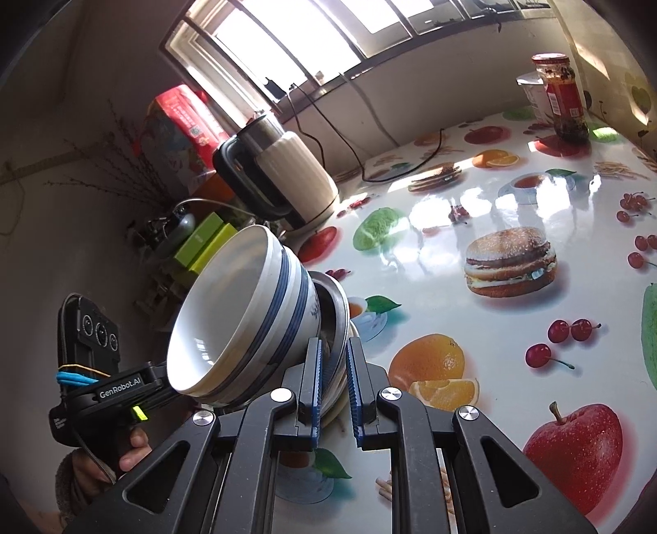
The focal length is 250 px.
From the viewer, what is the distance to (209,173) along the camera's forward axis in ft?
1.88

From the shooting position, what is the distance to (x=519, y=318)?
15.2cm

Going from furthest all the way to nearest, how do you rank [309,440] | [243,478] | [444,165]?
[444,165], [309,440], [243,478]

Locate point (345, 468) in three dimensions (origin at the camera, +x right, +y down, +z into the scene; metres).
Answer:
(0.014, 0.151, 0.159)

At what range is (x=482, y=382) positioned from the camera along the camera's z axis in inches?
5.67

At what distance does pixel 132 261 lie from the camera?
860 millimetres

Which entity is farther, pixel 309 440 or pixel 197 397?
pixel 197 397

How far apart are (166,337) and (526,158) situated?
1304 mm

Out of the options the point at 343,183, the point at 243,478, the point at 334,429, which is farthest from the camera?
the point at 343,183

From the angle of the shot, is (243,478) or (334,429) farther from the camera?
(334,429)

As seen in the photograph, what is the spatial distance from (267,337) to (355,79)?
0.61 m

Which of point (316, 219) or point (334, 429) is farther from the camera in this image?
point (316, 219)

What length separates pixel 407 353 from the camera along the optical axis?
200mm

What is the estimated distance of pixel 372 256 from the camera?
0.32m

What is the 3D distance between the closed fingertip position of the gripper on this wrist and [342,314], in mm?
19

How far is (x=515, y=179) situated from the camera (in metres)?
0.24

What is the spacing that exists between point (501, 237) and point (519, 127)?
0.986 feet

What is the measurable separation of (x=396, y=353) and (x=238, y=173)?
343 millimetres

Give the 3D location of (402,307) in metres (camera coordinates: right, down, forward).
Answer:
(0.072, 0.028, 0.236)

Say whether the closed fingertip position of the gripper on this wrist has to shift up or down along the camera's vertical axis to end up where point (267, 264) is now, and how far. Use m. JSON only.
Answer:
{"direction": "up", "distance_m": 0.043}

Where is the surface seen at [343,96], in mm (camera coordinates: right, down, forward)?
(36, -442, 497)

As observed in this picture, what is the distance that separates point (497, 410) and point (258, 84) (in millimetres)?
799

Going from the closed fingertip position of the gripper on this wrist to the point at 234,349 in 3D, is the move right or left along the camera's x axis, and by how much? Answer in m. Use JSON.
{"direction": "left", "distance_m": 0.039}

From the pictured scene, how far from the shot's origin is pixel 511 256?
7.40 inches

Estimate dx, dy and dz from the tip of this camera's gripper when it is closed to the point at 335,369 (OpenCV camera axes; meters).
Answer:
(0.003, 0.008, -0.012)

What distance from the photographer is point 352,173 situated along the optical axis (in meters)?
0.57

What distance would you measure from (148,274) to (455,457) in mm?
1196
